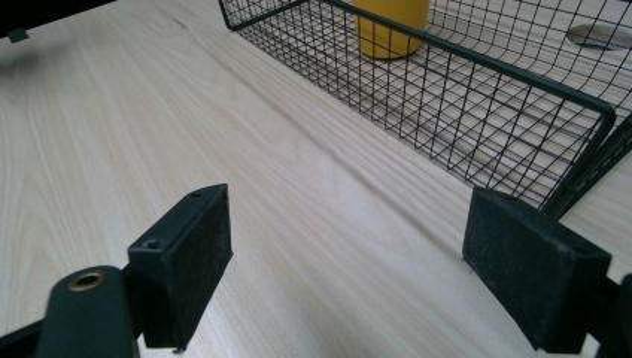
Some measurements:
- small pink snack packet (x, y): Small pink snack packet not found.
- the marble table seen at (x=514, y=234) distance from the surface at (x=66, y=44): Not in view.
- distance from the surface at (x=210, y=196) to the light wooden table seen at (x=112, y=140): 23.4 centimetres.
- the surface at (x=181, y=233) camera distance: 6.5 centimetres.
